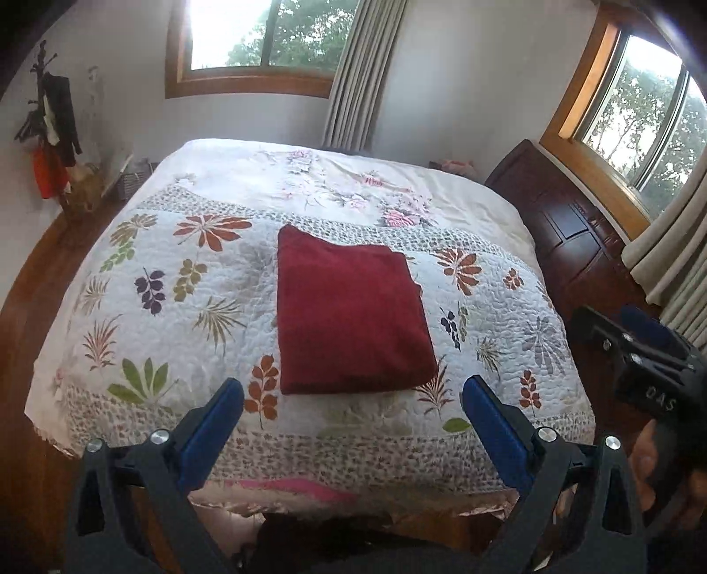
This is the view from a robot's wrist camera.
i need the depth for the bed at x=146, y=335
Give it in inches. 14.3
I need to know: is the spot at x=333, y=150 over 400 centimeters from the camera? nope
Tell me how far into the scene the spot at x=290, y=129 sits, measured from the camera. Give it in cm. 171.1
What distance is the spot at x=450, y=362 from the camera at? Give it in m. 0.476
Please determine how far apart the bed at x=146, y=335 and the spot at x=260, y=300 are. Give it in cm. 22.2
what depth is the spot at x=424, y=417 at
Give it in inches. 15.8
